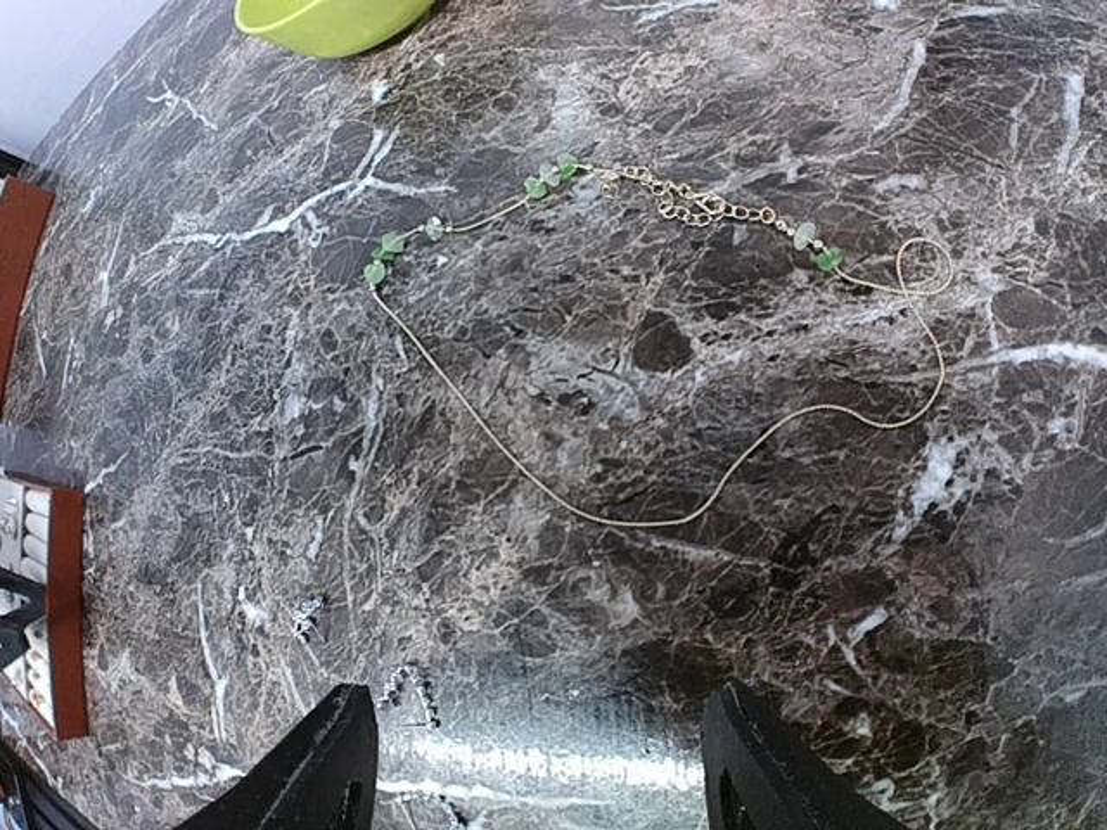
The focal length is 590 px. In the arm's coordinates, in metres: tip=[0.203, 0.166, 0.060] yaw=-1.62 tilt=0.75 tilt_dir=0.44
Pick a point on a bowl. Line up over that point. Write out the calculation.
Bowl: at (313, 26)
Going straight down, the gripper lands at: (624, 658)
Gap right in the picture ~ -0.099 m
Gap up in the picture ~ 0.217 m
Picture right, in the arm's axes = (cos(yaw), sin(yaw)) = (cos(-1.62), sin(-1.62)) = (-0.049, -0.999)
Picture up, in the arm's axes = (-sin(yaw), cos(yaw)) = (0.999, -0.049)
Move = gap right * picture right + gap up * picture up = -0.099 * (-0.049, -0.999) + 0.217 * (0.999, -0.049) = (0.222, 0.088) m
Goal = tip + move = (0.203, 0.166) + (0.222, 0.088) = (0.425, 0.254) m
Distance to move = sqrt(0.222**2 + 0.088**2) = 0.239 m
Lined up before moving (within 0.02 m)? 0.239 >= 0.02, so no
